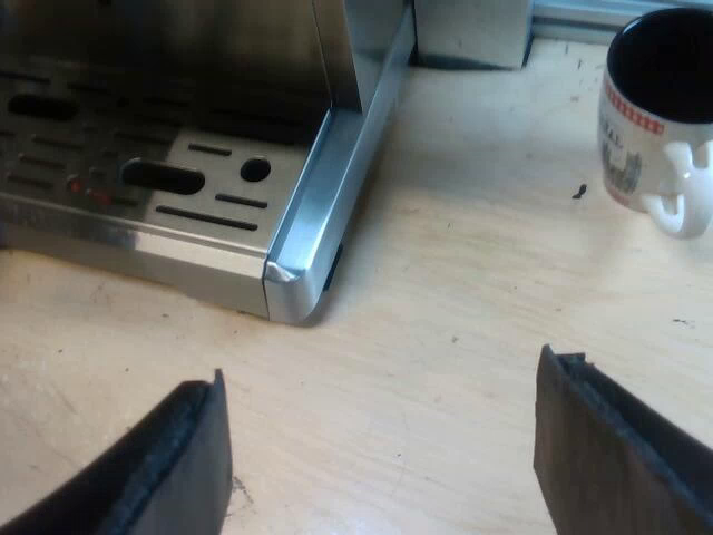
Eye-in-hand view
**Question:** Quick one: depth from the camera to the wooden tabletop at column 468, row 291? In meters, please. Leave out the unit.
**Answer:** 0.422

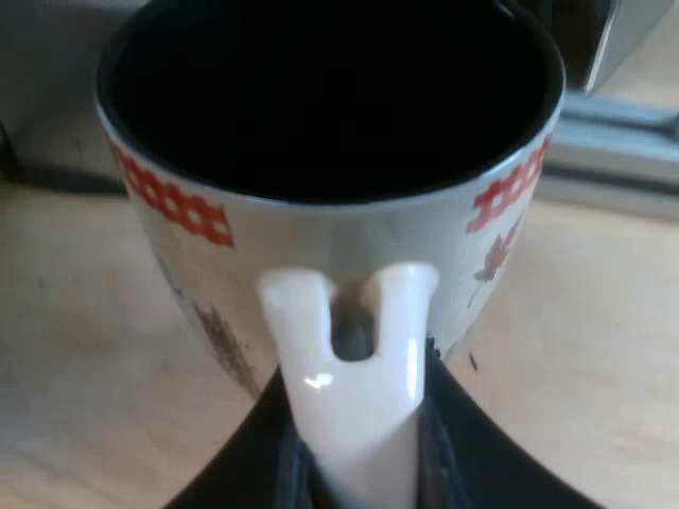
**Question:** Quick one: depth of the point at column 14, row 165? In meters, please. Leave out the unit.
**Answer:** 0.271

